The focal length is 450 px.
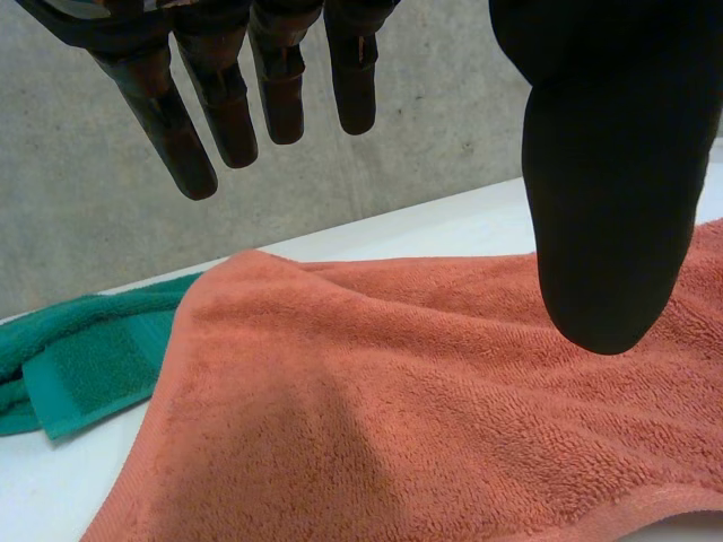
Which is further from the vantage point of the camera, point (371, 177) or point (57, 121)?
point (371, 177)

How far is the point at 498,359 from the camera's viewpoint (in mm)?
236

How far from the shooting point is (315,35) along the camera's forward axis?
631mm

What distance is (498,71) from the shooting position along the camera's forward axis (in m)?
0.738

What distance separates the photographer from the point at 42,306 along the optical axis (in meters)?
0.603

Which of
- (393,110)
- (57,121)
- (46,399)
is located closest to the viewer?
(46,399)

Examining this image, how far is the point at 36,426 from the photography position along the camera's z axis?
276mm

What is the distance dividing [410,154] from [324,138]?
0.477ft

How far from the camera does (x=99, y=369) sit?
28.4 cm

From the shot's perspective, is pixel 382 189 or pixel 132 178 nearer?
pixel 132 178

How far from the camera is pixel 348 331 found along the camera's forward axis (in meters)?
0.273

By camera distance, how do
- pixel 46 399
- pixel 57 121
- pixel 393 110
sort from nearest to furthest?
pixel 46 399 < pixel 57 121 < pixel 393 110

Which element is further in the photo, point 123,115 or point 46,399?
point 123,115

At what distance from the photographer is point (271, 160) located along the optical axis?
656 mm

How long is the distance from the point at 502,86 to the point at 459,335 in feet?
2.089

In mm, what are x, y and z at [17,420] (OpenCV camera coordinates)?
(-222, 94, 283)

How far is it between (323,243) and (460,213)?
192 millimetres

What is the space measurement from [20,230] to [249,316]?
1.527 feet

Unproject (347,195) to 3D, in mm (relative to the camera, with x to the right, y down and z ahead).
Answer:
(-24, -126, 707)

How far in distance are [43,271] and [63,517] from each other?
0.504 meters

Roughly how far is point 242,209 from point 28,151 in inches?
10.66

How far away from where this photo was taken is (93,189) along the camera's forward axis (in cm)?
58.9

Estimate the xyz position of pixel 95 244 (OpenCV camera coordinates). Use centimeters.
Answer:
(-36.8, -4.2, 60.6)
